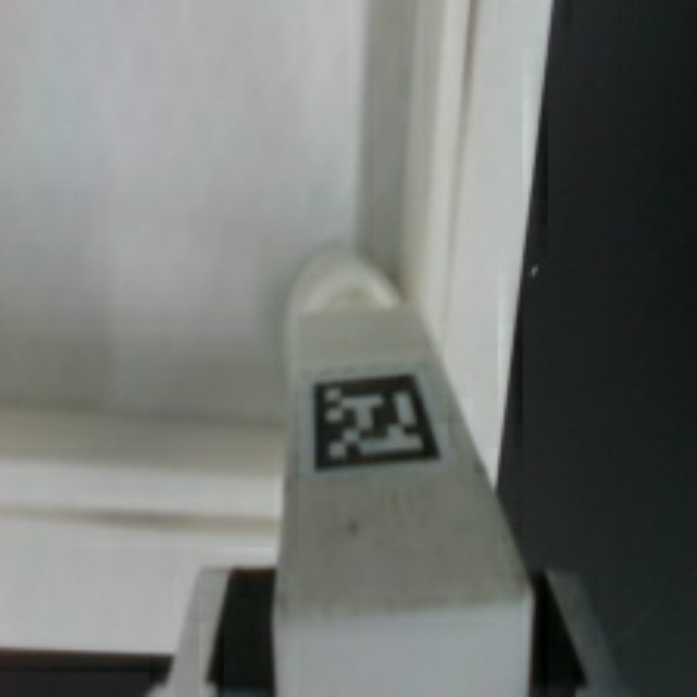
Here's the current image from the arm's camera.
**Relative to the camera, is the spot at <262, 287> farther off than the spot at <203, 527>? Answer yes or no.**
Yes

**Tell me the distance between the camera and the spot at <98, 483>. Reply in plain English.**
About 126 millimeters.

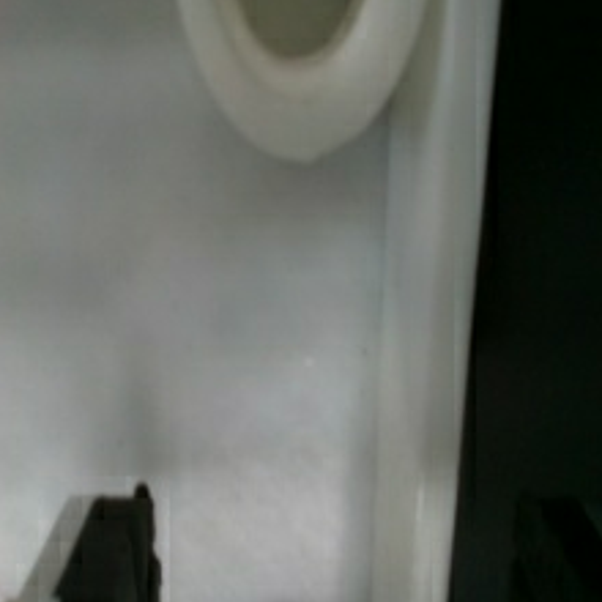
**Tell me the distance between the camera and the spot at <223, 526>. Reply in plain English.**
About 103 millimeters.

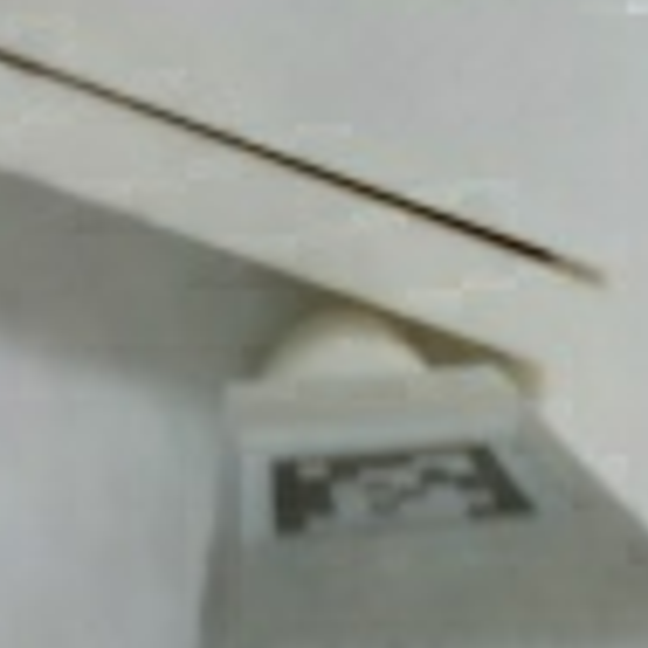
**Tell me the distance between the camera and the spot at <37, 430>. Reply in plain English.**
About 154 millimeters.

